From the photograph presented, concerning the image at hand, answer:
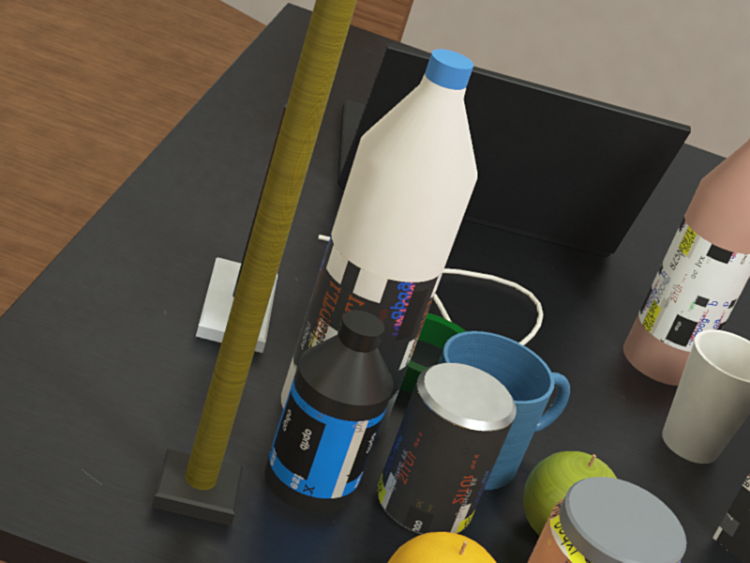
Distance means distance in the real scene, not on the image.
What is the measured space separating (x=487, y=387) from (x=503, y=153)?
43.2 cm

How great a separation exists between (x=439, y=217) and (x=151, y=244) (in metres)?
0.362

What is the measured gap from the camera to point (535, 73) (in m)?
3.673

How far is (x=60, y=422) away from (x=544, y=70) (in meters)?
2.885

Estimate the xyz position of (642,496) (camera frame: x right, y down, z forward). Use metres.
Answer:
(0.177, 0.142, 0.862)

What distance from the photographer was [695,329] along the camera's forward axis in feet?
3.934

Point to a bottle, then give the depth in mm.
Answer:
(331, 418), 896 mm

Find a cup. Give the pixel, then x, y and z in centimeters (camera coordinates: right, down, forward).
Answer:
(710, 397), at (28.1, 9.7, 109.4)

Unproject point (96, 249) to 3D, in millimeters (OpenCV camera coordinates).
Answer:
(-245, -28, 1147)

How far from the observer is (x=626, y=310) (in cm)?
133.1

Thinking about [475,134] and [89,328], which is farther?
[475,134]

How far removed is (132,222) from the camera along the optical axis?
120.1cm

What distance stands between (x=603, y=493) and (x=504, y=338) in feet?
0.717

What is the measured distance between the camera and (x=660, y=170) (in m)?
1.313

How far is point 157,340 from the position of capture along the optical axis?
1061 millimetres

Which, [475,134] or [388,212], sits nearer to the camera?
[388,212]

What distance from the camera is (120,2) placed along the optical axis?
3.953 meters

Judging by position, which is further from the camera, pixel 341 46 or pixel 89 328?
pixel 89 328

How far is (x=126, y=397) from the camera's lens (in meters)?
0.989
